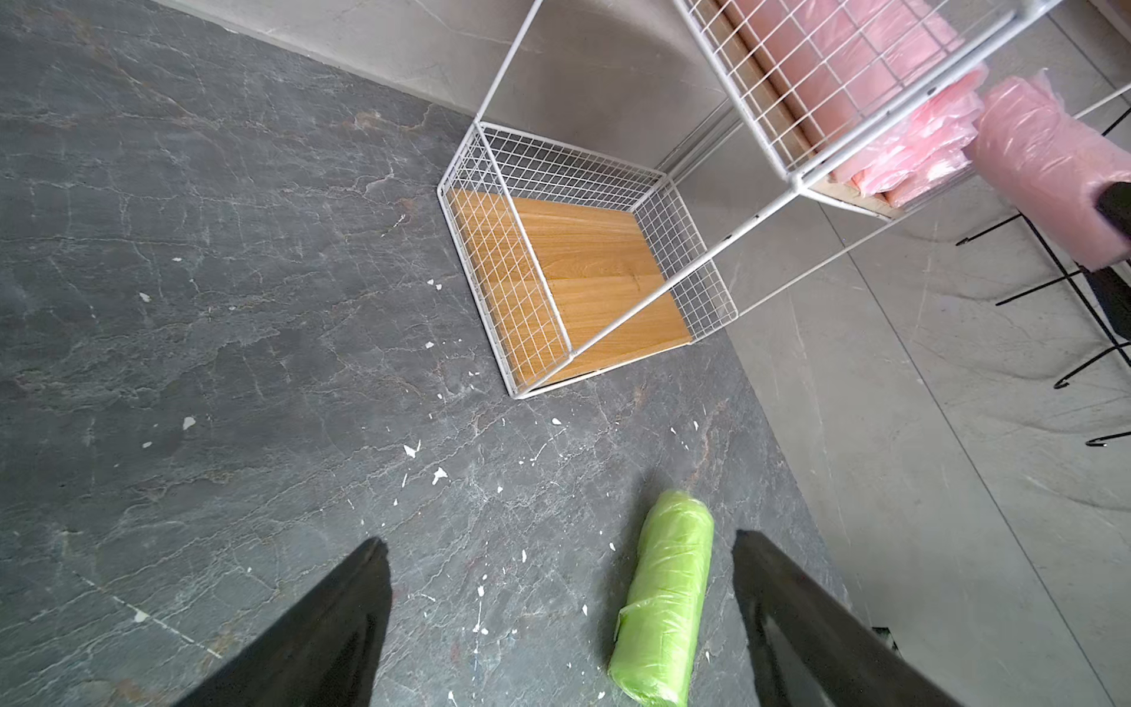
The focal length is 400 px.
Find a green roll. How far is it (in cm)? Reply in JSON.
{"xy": [657, 622], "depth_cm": 27.2}
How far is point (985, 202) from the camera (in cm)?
45.8
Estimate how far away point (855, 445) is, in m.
0.564
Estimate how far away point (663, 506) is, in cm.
34.0
